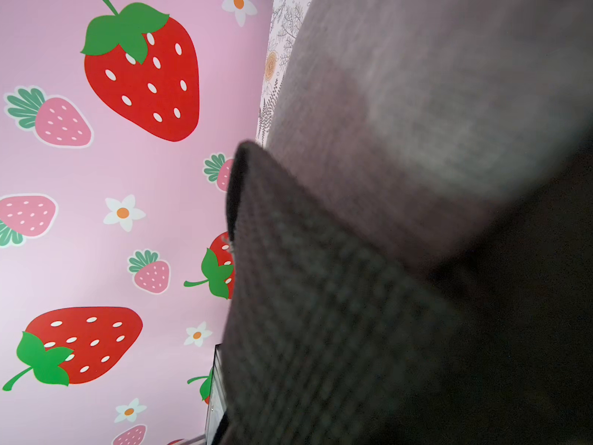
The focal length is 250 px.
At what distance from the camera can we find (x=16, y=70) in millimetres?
316

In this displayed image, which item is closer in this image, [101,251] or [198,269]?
[101,251]

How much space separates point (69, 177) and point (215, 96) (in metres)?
0.274

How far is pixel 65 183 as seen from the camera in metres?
0.378

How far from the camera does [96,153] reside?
38.7 centimetres

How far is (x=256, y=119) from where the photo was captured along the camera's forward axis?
1.659 feet

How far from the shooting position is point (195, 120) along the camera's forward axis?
44.9 centimetres

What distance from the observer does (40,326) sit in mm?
417

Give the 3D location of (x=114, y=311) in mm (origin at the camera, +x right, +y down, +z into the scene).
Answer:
(-359, 164, 473)

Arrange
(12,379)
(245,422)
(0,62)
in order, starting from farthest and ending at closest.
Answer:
(12,379) > (0,62) > (245,422)

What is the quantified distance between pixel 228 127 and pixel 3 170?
1.131 feet

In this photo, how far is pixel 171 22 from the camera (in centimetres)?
38.9

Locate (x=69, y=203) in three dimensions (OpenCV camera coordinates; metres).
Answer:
(-0.374, -0.030, 0.387)

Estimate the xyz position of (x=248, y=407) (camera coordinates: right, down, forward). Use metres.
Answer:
(-0.013, 0.045, 0.065)

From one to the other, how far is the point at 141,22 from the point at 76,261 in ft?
1.264

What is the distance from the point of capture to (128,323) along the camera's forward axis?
49.3cm

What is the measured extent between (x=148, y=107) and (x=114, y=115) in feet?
0.173

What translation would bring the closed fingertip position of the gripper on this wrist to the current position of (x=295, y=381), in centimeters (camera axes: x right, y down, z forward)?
(0.5, -1.5, -3.7)

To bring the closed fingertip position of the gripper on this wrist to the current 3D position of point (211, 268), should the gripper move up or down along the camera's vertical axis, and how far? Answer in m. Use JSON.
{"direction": "down", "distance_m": 0.047}

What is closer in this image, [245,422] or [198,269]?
[245,422]

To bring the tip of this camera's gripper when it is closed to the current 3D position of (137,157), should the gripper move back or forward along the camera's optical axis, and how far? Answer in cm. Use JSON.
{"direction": "forward", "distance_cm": 32.3}

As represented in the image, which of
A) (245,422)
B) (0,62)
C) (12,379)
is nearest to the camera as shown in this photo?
(245,422)

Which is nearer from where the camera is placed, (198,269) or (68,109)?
(68,109)

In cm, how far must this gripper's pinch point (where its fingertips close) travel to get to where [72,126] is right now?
47.2

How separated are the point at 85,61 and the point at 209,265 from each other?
388mm

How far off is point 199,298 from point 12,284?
0.308 meters

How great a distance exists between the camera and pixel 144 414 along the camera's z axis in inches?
22.68
